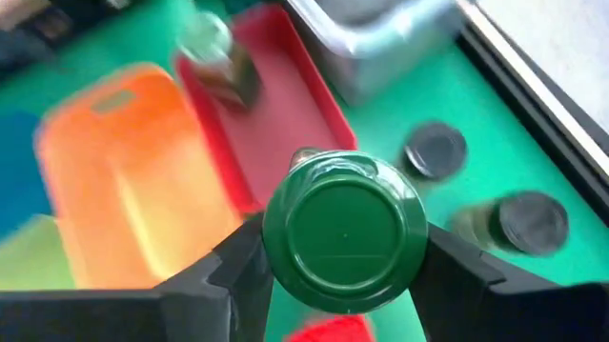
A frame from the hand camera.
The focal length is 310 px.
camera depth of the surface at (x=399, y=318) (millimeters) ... 300
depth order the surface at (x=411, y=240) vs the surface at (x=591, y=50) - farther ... surface at (x=591, y=50)
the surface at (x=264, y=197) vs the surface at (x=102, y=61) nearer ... surface at (x=264, y=197)
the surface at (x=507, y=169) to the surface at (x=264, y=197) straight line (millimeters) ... 257
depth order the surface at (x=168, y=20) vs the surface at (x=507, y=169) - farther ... surface at (x=168, y=20)
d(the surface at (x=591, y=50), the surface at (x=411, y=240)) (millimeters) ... 1652
